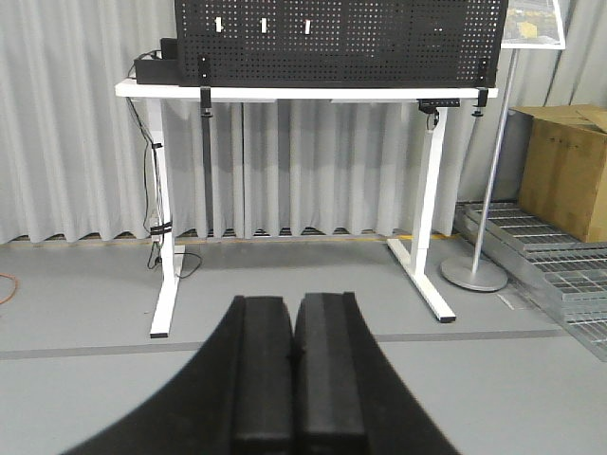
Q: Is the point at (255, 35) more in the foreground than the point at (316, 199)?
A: yes
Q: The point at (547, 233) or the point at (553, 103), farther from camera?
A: the point at (553, 103)
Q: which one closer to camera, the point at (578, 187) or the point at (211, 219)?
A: the point at (578, 187)
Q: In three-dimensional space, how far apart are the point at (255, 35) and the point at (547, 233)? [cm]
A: 151 cm
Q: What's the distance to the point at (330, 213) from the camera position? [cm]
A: 232 cm
